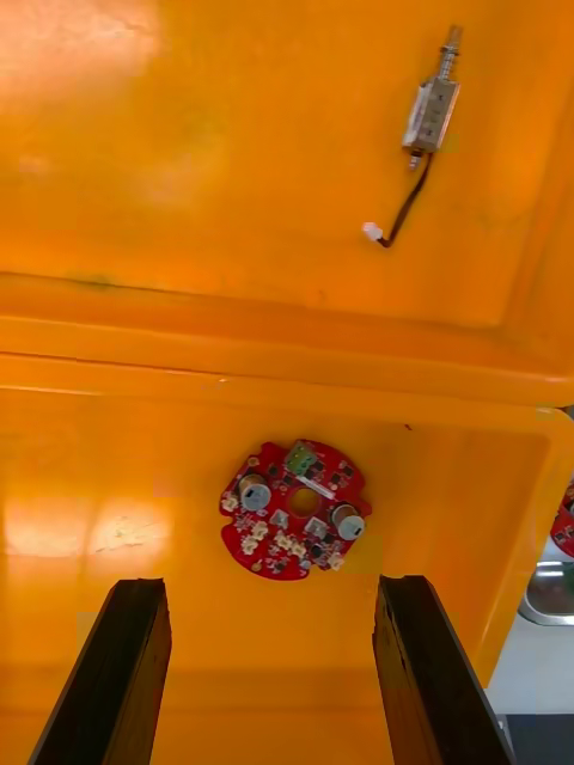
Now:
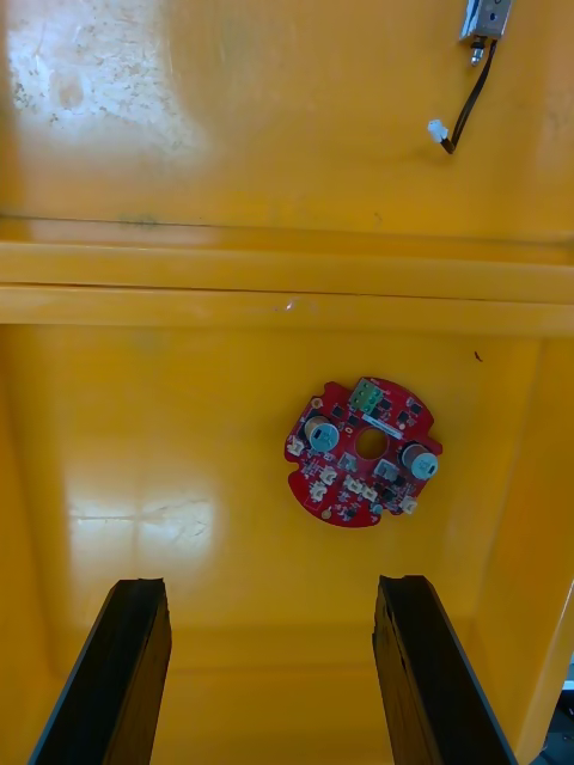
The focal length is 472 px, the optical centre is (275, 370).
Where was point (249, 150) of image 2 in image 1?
[202, 225]
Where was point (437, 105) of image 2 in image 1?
[379, 200]
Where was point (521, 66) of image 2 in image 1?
[457, 173]
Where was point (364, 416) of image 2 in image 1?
[297, 477]
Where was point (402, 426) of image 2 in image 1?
[334, 487]
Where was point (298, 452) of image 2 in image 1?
[231, 508]
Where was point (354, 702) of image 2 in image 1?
[275, 748]
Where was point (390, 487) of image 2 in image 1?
[319, 543]
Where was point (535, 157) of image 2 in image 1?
[467, 252]
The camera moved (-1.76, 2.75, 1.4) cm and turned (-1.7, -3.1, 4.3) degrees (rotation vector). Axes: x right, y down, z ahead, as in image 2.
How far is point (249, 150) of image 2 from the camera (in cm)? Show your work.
Match in image 1: (202, 225)
Lens distortion: small
Without the rotation = (202, 225) rotated by (1.7, 3.1, -4.3) degrees = (216, 216)
Parallax in y = 216 - 150 = 66 px
Pixels from centre = 216 - 370 = -154 px
Depth = (focal length * move down - pixels from centre * move ahead) / parallax = (472 * 2.75 - (-154) * 1.4) / 66 = (1298 - (-215.6)) / 66 = 1513.6 / 66 = 22.9 cm
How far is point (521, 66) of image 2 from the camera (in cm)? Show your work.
Match in image 1: (457, 173)
Lens distortion: too large to triangulate
Depth ≈ 21.8 cm
